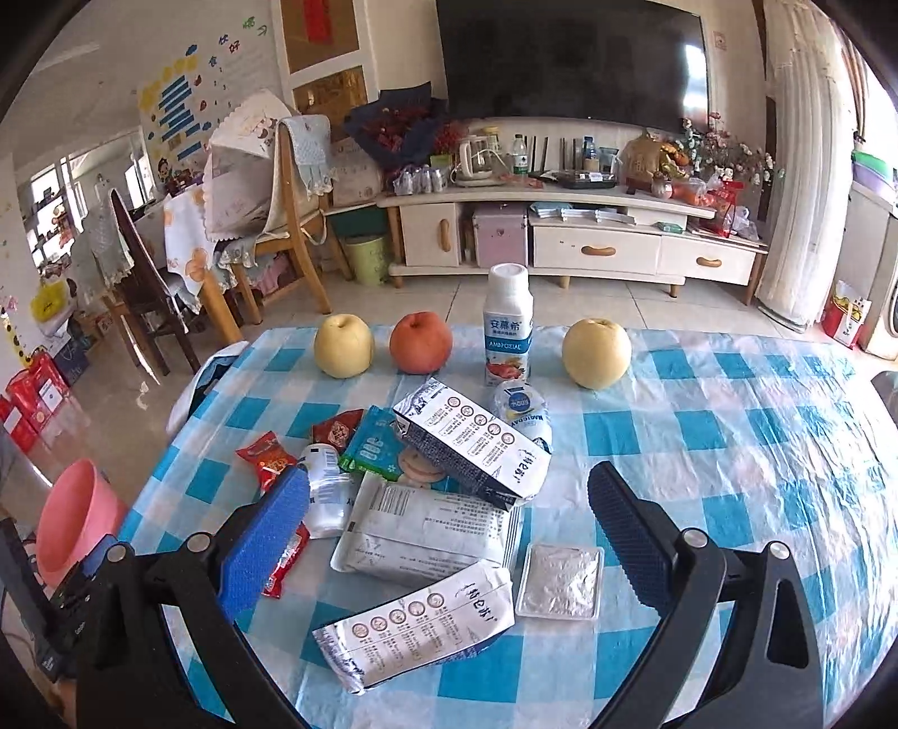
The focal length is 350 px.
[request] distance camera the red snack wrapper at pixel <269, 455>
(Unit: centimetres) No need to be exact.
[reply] 32 centimetres, roughly.
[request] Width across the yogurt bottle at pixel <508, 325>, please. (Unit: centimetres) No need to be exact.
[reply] I'd put it at 5 centimetres.
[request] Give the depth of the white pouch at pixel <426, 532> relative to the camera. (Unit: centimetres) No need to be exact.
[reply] The depth is 25 centimetres.
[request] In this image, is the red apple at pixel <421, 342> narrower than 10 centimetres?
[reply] yes
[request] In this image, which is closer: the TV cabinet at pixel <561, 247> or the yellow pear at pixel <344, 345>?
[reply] The yellow pear is nearer.
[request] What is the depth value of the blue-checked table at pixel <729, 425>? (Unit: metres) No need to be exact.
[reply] 0.30 metres.
